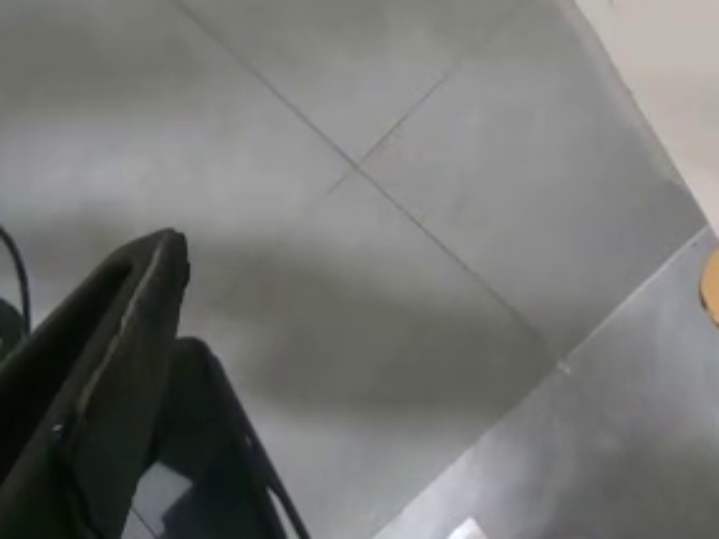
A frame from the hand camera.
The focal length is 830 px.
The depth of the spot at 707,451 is 75.1 centimeters.
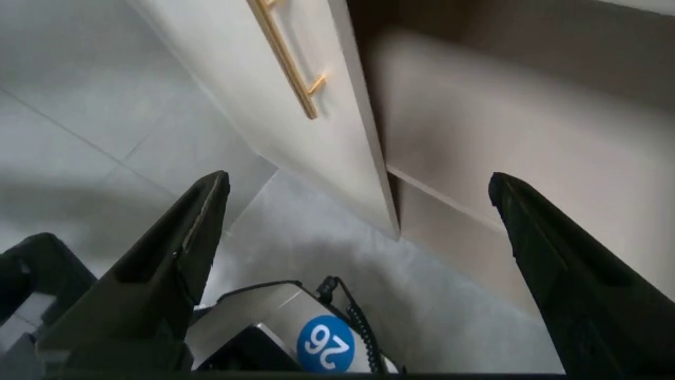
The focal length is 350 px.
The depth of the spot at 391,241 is 83.5 centimeters.
